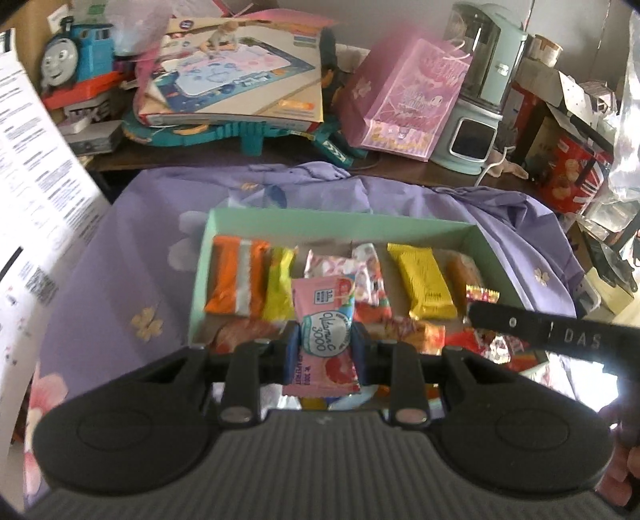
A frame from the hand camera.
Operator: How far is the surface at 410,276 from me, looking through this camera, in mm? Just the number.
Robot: 354
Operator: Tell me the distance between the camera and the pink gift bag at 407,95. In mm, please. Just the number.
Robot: 461
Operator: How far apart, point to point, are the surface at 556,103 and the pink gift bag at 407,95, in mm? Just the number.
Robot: 627
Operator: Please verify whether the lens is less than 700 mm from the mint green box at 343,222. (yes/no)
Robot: yes
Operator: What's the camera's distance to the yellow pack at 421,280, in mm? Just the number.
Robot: 354
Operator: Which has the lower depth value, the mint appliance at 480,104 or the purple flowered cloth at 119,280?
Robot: purple flowered cloth
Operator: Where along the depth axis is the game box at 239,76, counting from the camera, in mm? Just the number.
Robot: 425
